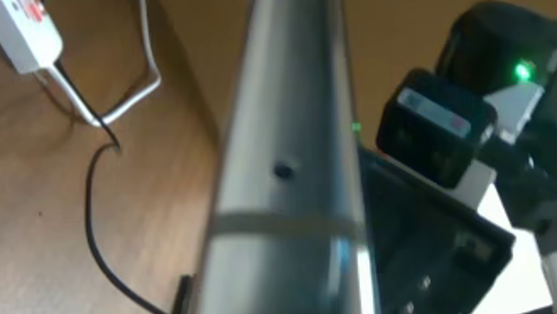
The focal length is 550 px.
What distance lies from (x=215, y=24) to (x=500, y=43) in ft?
2.249

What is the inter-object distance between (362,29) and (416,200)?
648 mm

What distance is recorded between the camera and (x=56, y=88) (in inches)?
22.34

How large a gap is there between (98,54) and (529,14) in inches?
20.04

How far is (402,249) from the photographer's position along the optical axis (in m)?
0.253

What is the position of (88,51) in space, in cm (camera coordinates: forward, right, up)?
(64.4, -21.9, 12.2)

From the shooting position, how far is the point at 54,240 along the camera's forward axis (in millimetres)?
514

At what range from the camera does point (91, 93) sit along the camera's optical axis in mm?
632

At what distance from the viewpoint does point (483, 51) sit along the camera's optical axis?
0.278m

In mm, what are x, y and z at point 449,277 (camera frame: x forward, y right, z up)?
(271, 86, -60)

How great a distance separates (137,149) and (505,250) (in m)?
0.529

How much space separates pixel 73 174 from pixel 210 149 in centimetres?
40.3

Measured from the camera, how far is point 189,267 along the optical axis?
769 millimetres

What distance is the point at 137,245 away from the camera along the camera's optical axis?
64.8 centimetres

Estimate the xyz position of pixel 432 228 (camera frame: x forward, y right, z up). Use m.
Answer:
(0.257, 0.073, -0.034)

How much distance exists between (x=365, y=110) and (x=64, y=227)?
0.561 m

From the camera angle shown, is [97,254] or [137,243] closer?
[97,254]

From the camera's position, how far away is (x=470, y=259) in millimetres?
265

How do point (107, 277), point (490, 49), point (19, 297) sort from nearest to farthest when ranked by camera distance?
1. point (490, 49)
2. point (19, 297)
3. point (107, 277)

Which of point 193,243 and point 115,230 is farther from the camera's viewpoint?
point 193,243

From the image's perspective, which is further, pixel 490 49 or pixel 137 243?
pixel 137 243

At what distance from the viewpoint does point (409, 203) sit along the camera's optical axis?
263 millimetres

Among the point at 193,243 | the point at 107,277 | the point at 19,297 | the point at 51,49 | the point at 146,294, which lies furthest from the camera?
the point at 193,243
